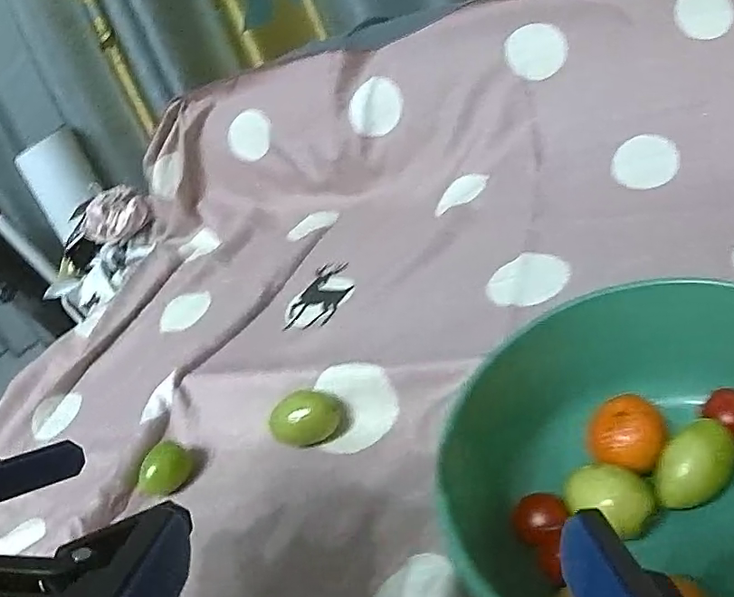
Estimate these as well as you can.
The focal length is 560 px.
Estimate depth: point (x=675, y=338). Give it in cm. Leave out the unit. 26.8
Give me the range from the camera to point (x=128, y=289). Give it in cm. Leave out the unit. 69.7
Quick one: point (x=14, y=301) nearer the lens than point (x=97, y=561)? (Y/N) N
For this image, determine the depth of point (x=325, y=568). Give it in cm. Leave out the unit. 28.4
